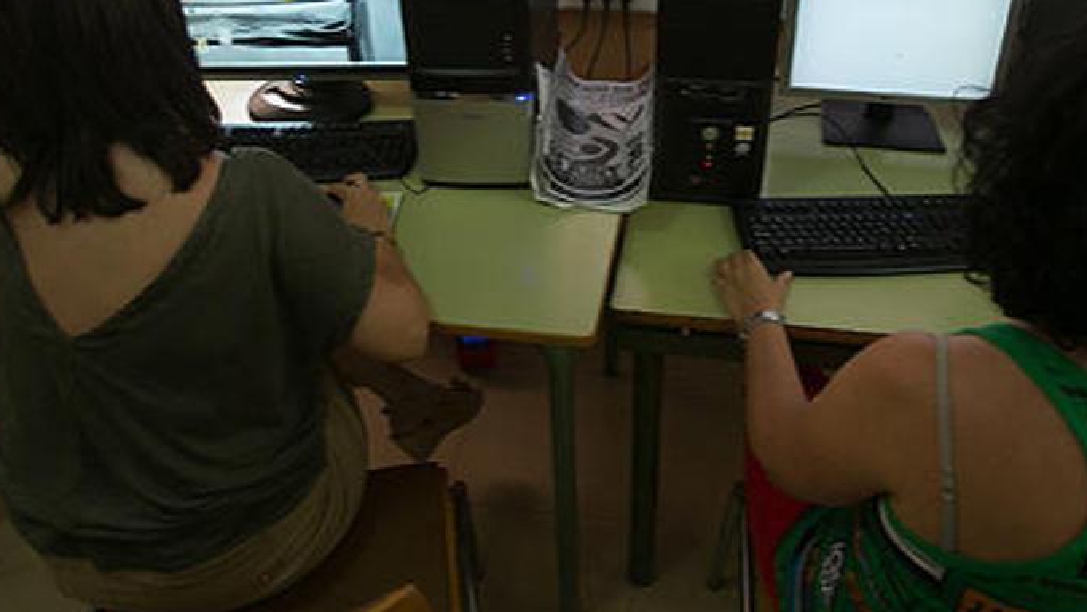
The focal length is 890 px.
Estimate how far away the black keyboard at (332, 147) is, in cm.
152.5
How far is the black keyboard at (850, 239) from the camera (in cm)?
132.8
